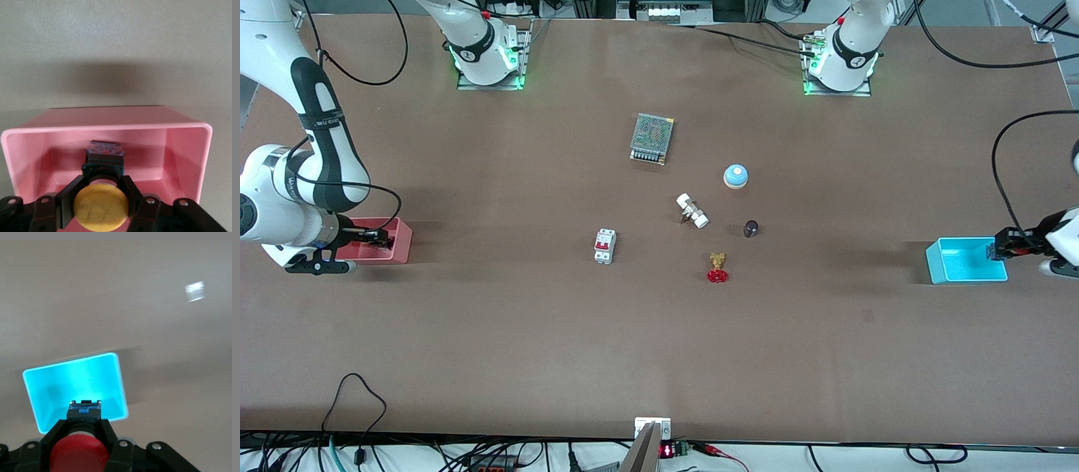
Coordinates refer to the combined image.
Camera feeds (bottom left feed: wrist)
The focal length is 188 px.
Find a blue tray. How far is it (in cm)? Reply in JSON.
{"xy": [75, 387], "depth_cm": 35.3}
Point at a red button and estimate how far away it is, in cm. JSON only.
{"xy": [79, 455], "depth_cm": 11.1}
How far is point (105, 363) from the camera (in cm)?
34.5
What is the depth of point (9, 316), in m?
0.330
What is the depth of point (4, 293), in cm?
32.3
